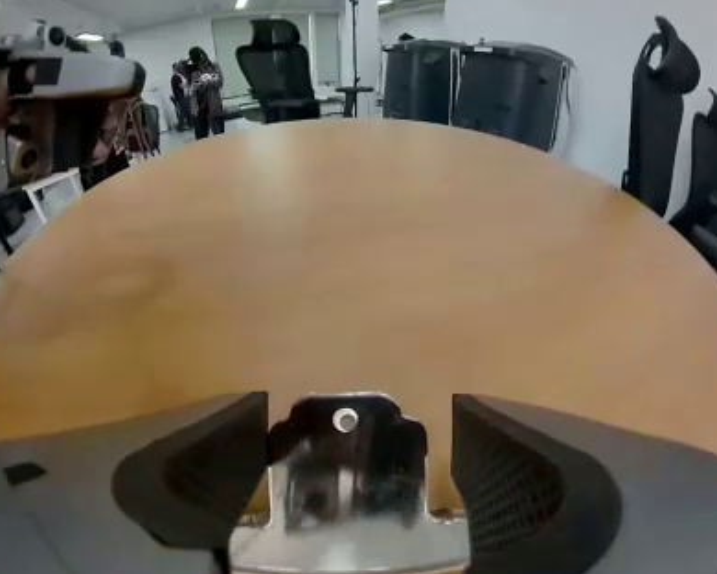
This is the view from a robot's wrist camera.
In this picture, how far from the camera is the spot at x=561, y=85?
Options: 2 ft | 4 ft | 6 ft
Answer:
4 ft
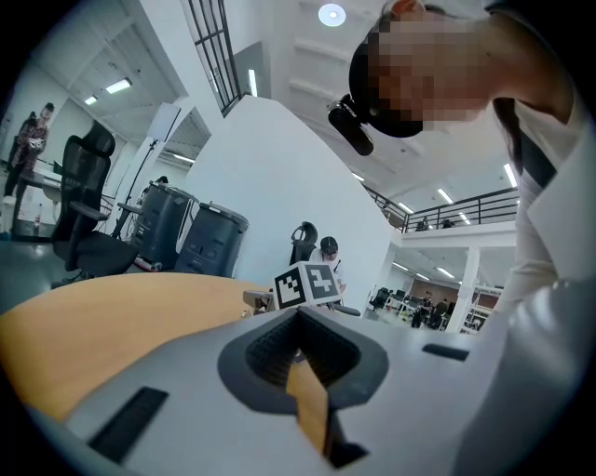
In this picture, how far from the camera is the spot at x=303, y=126?
Options: 22 ft | 13 ft | 8 ft | 5 ft
Answer:
8 ft
